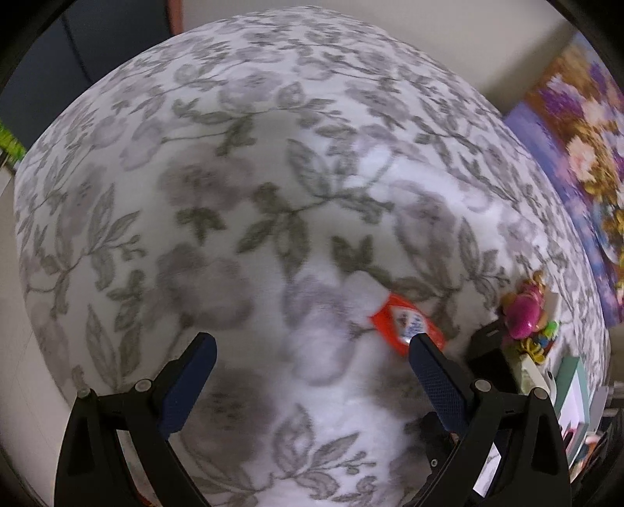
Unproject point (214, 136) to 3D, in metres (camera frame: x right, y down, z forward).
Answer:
(-0.076, -0.104, 0.158)

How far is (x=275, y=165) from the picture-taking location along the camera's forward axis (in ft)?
0.516

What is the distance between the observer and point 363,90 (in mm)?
198

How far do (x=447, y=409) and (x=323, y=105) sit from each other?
0.233 m

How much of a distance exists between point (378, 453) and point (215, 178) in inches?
8.67

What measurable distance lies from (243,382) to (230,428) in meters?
0.032

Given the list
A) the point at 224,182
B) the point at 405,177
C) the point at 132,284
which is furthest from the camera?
the point at 405,177

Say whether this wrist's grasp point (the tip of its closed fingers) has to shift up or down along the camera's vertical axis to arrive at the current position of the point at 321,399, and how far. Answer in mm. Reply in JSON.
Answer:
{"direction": "down", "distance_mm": 43}

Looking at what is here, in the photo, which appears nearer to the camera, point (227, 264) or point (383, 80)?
point (227, 264)

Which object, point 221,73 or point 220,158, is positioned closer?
point 220,158

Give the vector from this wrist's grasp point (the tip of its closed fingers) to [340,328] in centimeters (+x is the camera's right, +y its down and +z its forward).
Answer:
(1.7, 0.1, 0.7)

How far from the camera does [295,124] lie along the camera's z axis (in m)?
0.168

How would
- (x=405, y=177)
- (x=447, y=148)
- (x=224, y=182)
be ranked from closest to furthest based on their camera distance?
(x=224, y=182) → (x=405, y=177) → (x=447, y=148)

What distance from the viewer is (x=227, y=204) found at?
14.5 centimetres

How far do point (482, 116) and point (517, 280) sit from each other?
25.7 centimetres

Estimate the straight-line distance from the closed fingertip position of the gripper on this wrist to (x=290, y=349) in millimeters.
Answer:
16

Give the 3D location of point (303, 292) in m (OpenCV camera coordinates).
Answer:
(-0.004, 0.014, 0.140)

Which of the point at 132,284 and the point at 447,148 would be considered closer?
the point at 132,284

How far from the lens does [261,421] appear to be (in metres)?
0.118

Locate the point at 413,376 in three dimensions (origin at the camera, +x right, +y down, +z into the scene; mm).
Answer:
(68, 72, 137)

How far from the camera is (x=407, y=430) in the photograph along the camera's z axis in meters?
0.127

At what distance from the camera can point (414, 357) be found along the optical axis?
4.00 inches

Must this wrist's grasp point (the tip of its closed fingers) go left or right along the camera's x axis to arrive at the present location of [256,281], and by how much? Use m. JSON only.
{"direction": "left", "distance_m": 0.032}

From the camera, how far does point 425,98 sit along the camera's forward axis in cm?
21.6

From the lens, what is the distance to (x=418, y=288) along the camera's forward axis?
0.496 ft

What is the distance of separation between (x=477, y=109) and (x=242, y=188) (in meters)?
0.372
